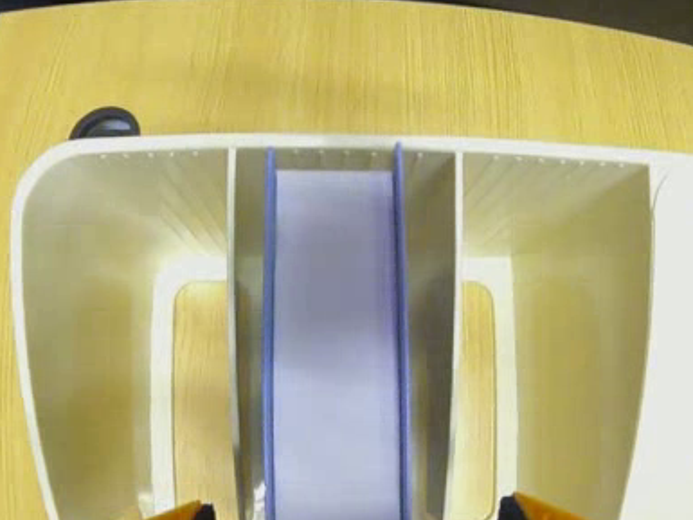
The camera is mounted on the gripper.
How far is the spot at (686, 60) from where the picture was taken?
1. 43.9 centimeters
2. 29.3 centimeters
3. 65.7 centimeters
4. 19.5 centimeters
1
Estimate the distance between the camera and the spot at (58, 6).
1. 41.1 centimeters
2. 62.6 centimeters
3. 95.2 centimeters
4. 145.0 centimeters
1
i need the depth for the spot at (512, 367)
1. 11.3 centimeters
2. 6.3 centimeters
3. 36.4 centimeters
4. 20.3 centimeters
3
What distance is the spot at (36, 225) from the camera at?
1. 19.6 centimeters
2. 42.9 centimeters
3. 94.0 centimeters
1
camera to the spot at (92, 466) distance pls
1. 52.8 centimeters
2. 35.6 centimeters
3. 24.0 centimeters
3
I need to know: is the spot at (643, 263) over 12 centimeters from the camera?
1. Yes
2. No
1
